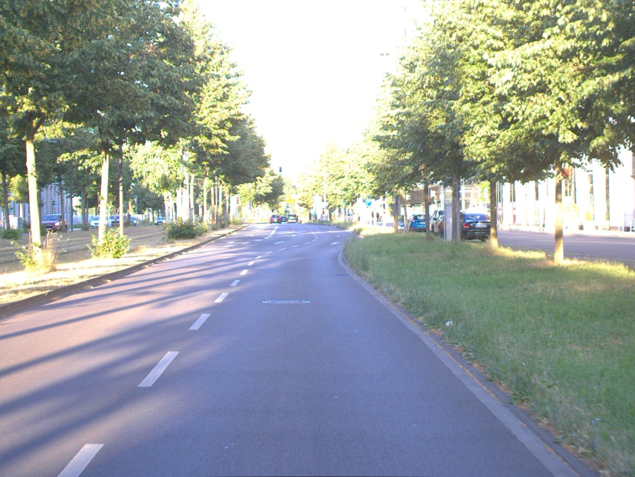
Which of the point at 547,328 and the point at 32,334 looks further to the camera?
the point at 32,334

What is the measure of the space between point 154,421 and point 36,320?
34.1ft

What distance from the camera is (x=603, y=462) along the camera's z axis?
8.37m

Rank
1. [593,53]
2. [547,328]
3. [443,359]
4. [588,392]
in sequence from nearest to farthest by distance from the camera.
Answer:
[588,392] < [443,359] < [547,328] < [593,53]

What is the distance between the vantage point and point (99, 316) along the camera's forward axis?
21.7 meters

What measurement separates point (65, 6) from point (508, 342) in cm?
1097

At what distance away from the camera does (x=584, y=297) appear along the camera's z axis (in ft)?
72.8

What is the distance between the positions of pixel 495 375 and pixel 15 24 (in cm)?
1118

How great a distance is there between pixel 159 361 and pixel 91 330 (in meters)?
4.63

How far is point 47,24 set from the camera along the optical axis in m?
22.4

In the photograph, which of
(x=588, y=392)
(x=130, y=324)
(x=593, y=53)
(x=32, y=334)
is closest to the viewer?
(x=588, y=392)

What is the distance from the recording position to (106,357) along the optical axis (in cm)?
1511

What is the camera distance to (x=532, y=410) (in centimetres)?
1065

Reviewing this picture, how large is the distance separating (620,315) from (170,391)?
776 cm

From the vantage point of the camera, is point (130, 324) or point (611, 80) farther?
point (611, 80)

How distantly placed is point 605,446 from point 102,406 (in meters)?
4.51

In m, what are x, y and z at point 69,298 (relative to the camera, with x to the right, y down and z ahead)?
(-4.61, 1.11, 25.22)

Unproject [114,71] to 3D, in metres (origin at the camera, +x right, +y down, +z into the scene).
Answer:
(-4.47, -3.64, 29.86)

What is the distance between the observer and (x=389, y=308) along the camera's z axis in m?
23.5

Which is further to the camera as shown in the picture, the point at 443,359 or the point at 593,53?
the point at 593,53

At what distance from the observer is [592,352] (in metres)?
14.4

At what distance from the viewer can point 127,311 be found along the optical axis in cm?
2279

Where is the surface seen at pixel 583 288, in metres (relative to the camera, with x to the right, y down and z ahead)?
(4.74, 0.89, 24.28)
